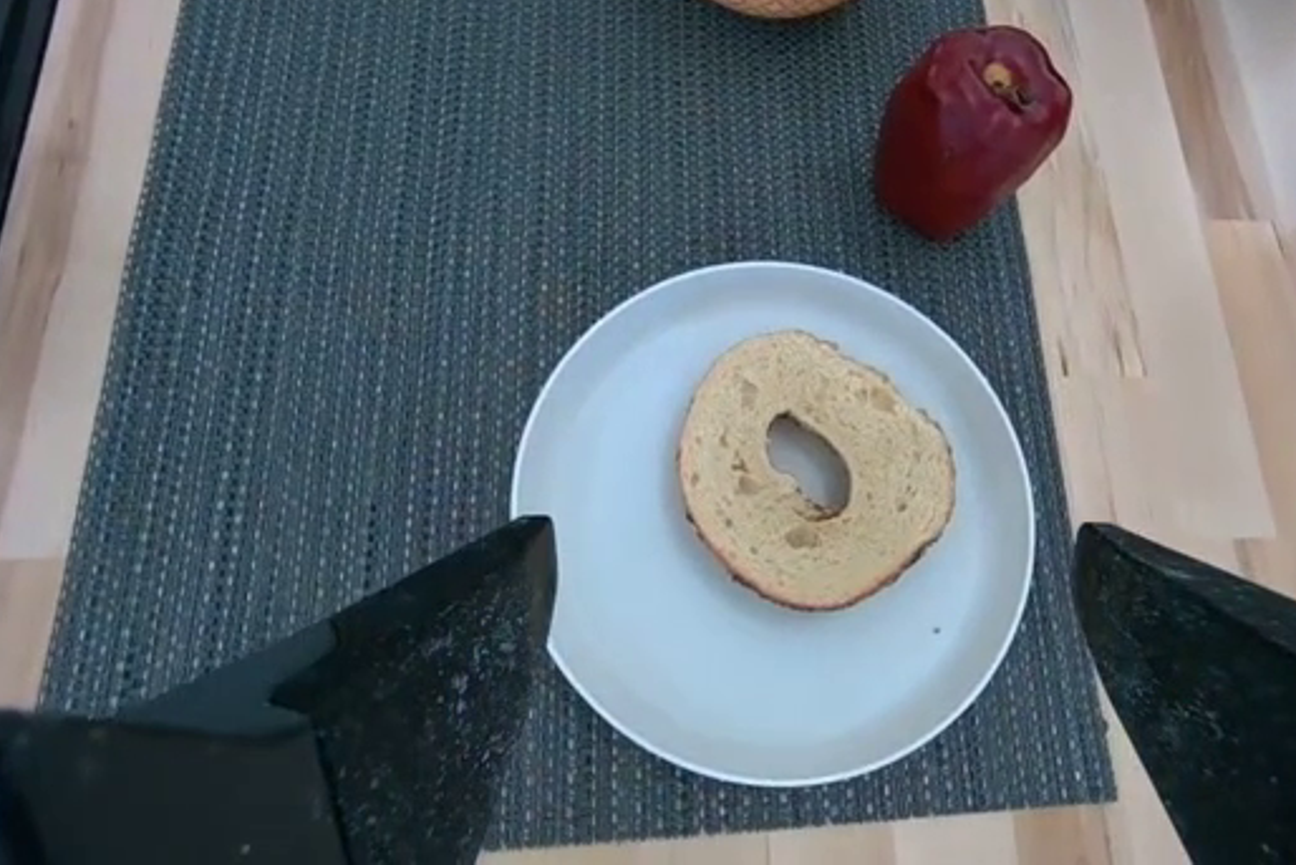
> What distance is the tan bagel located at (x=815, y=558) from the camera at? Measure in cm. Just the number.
28.8
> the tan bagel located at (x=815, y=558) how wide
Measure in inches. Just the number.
4.0
